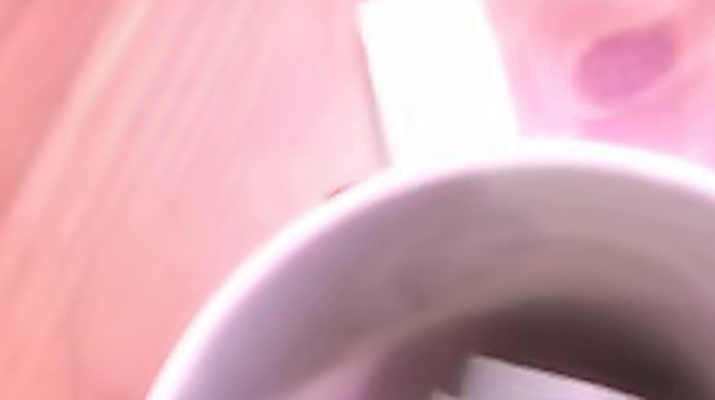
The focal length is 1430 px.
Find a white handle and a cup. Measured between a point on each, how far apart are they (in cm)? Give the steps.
White handle: at (430, 42), depth ≈ 15.4 cm
Cup: at (608, 265), depth ≈ 15.7 cm
Gap in the image plane ≈ 3.1 cm
Depth gap = 15.7 - 15.4 = 0.3 cm
Distance = sqrt(gap in the image plane^2 + depth gap^2) = sqrt(3.1^2 + 0.3^2) = 3.1 cm
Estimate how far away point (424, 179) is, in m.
0.13
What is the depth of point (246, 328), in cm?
13.6
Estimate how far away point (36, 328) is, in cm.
21.1
